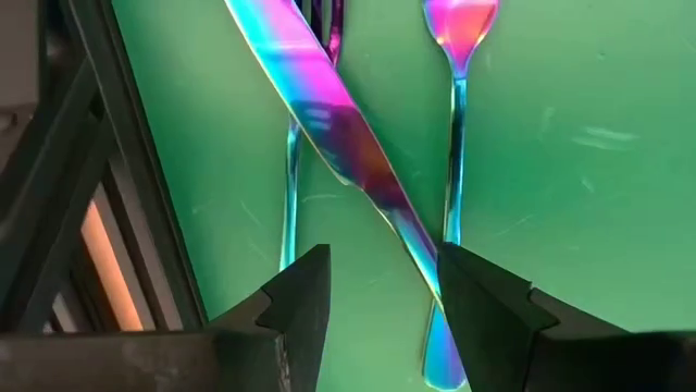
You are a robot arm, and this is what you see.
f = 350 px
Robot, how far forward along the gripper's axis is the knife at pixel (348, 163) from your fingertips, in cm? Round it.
2

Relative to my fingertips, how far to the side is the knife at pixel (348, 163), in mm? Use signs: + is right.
-11

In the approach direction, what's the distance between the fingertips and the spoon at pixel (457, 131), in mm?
17

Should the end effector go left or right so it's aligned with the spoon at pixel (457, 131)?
right

